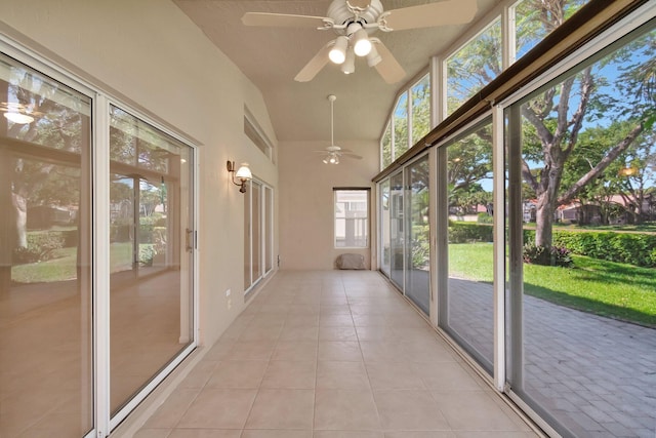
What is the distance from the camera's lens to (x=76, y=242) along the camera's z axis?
1.49 m

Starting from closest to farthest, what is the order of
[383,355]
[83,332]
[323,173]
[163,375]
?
[83,332]
[163,375]
[383,355]
[323,173]

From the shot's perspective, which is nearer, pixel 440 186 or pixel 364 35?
pixel 364 35

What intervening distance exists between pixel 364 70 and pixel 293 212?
412 centimetres

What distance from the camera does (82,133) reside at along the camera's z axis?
1546 millimetres

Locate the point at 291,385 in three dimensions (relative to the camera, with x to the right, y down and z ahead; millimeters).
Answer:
(-292, 1330, 2217)

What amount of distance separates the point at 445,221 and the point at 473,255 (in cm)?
63

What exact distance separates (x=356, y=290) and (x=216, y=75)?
4.03 metres

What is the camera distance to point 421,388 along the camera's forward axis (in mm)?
2182

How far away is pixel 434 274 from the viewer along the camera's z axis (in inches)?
133

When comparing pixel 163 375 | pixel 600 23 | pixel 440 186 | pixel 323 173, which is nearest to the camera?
pixel 600 23

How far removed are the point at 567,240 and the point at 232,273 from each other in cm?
334

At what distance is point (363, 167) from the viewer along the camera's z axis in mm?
7332

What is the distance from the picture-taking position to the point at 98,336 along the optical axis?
1.60m

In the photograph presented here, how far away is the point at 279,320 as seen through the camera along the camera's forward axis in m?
3.64

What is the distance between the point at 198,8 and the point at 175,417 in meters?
3.37

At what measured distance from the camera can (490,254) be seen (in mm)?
2342

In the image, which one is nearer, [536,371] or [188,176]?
[536,371]

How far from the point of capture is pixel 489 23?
8.23 feet

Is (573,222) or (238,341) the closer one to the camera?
(573,222)

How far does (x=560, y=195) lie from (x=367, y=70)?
326cm

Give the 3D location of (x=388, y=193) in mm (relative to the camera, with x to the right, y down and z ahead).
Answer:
(1365, -573, 6191)

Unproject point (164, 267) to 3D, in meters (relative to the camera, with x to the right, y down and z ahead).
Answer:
(-1.41, 0.42, 2.39)
